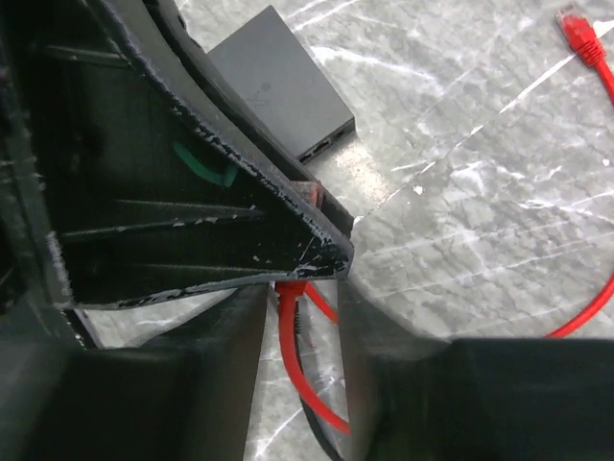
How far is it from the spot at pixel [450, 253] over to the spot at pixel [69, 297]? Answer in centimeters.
22.2 centimeters
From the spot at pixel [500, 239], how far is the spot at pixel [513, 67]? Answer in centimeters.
11.8 centimeters
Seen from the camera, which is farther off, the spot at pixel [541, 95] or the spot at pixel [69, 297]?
the spot at pixel [541, 95]
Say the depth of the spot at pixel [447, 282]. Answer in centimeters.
25.3 centimeters
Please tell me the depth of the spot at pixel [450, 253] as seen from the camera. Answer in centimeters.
25.4 centimeters
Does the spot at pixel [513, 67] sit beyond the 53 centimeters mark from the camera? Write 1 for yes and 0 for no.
0
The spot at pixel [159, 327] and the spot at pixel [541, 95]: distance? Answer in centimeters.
31.5 centimeters
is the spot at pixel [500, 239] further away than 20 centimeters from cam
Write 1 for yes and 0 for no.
1
